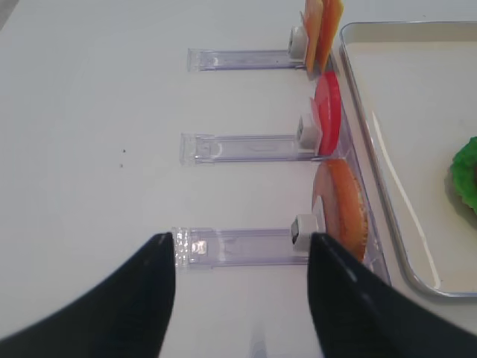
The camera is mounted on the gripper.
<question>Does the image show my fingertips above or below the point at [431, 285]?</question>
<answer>above</answer>
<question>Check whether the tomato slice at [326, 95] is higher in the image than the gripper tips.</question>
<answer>yes</answer>
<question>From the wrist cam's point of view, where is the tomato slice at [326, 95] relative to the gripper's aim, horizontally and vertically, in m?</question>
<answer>right 0.083 m / up 0.005 m</answer>
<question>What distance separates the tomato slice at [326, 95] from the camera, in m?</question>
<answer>roughly 0.340 m</answer>
